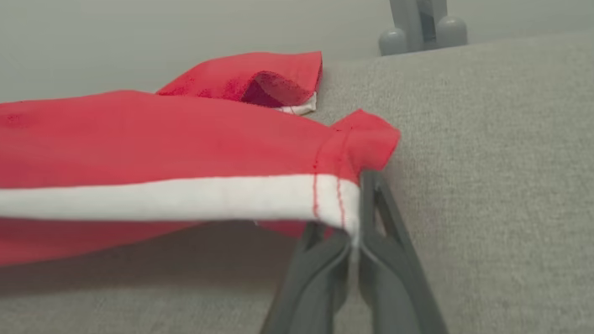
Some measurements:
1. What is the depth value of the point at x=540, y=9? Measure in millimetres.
Looks like 448 mm.
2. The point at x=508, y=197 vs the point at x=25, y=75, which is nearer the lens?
The point at x=508, y=197.
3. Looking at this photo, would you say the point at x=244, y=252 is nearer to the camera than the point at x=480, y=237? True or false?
false
